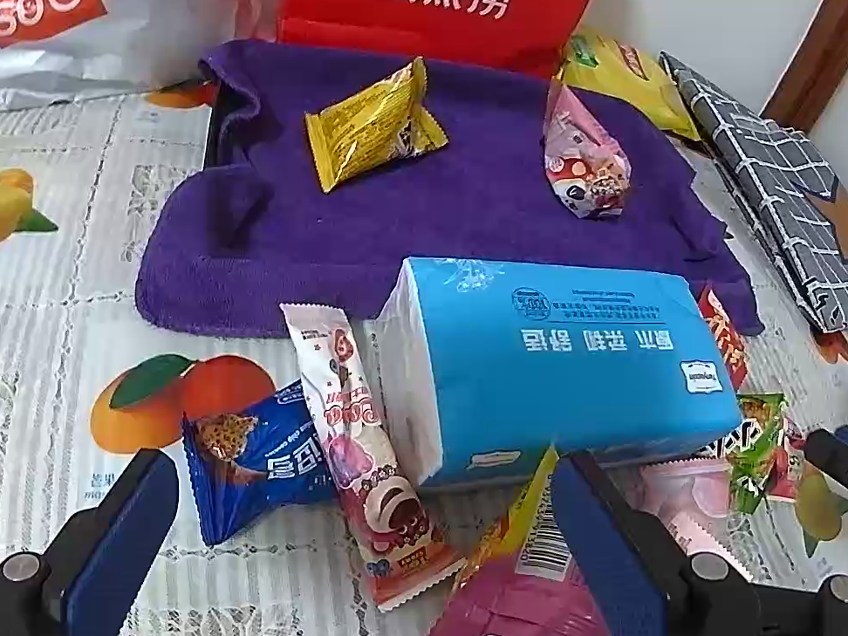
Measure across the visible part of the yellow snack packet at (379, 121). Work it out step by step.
Physical size ~ 7.1 cm
Endpoints: (312, 149), (421, 105)
Size in the image = sqrt((421 - 312)**2 + (149 - 105)**2) = 118 px
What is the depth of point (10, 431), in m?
0.191
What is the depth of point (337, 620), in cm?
17.7
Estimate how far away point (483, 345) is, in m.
0.189
